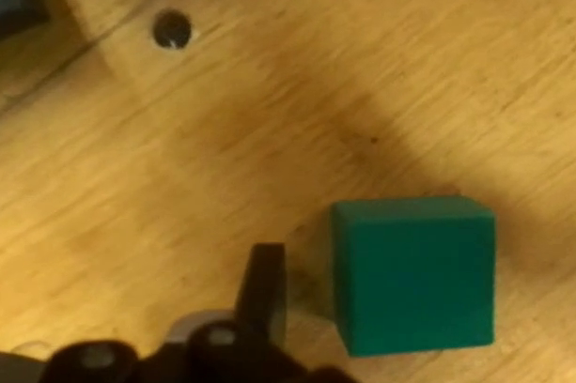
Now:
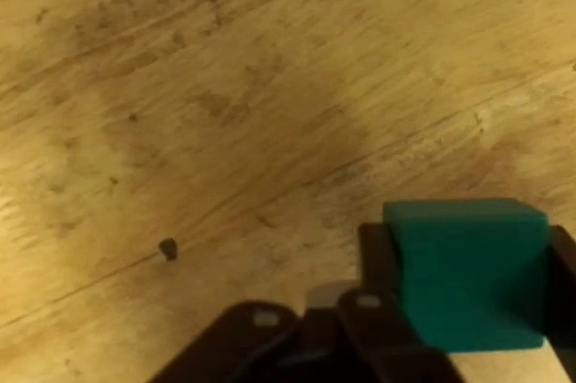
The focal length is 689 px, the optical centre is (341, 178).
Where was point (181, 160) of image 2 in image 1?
out of view
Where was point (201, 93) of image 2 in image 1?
out of view
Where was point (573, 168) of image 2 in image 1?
out of view
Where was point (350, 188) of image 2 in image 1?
out of view
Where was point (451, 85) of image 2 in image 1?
out of view
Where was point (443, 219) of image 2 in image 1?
moved
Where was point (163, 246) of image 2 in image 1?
out of view
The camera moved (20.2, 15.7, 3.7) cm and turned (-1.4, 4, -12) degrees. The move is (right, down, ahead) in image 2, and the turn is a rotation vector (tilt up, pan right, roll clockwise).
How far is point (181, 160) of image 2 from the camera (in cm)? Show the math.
Match in image 1: out of view, so can't triangulate
Estimated depth ≈ 19.5 cm
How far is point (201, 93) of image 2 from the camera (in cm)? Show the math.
Match in image 1: out of view, so can't triangulate
Estimated depth ≈ 19.3 cm
